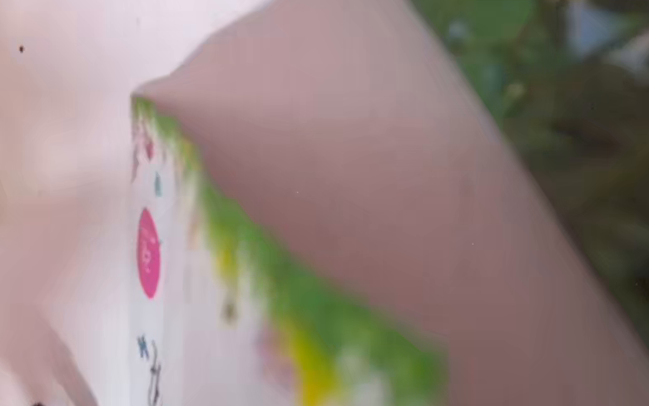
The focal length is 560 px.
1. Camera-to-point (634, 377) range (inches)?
Roughly 2.2 inches from the viewpoint.
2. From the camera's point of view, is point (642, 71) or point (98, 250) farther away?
Point (98, 250), I'd say.
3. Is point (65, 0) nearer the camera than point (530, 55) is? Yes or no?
No.
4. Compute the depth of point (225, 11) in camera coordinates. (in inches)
Depth: 3.3 inches.
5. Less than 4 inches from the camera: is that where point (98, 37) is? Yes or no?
No.
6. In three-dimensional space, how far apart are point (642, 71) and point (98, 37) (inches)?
The distance is about 4.3 inches.
